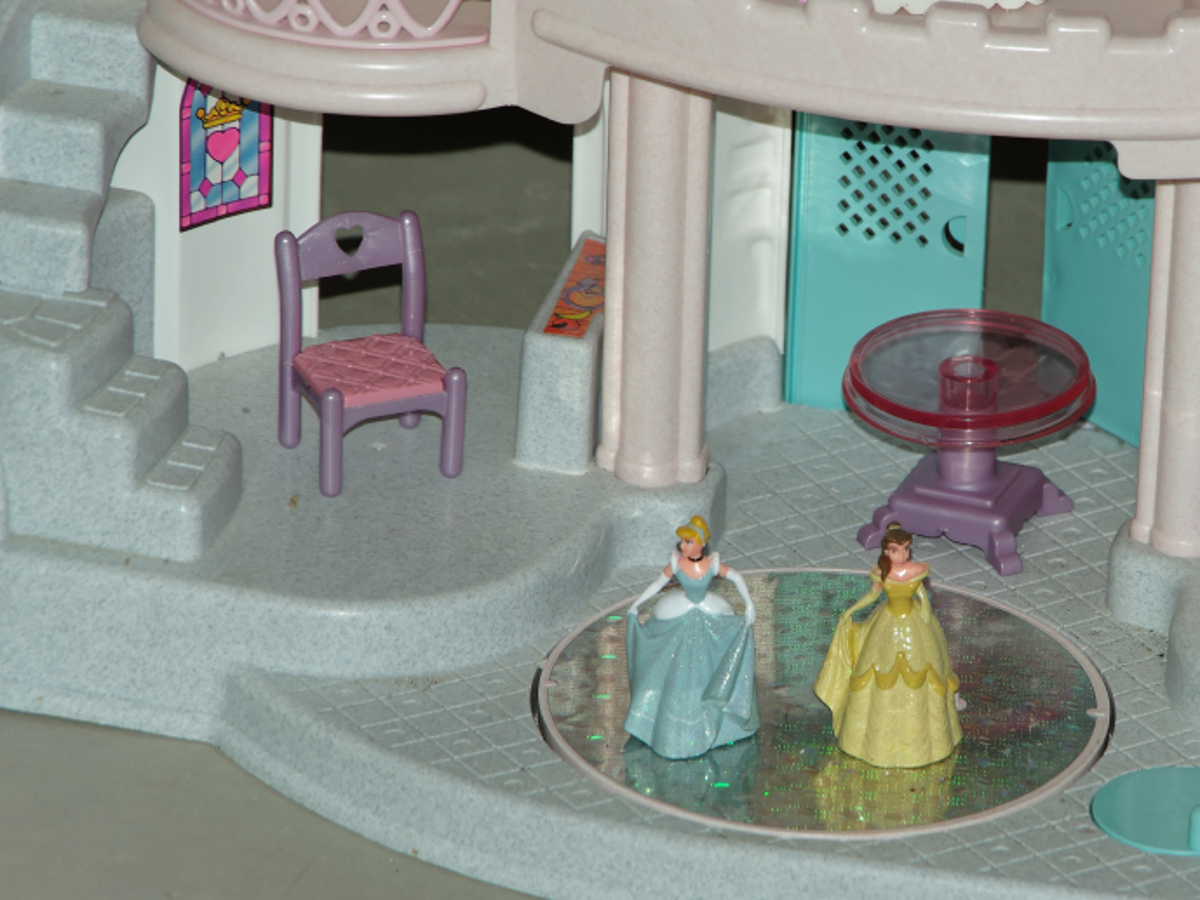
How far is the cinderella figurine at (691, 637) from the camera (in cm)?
345.5
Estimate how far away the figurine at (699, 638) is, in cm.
345.5
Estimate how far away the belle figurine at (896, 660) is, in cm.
345.7
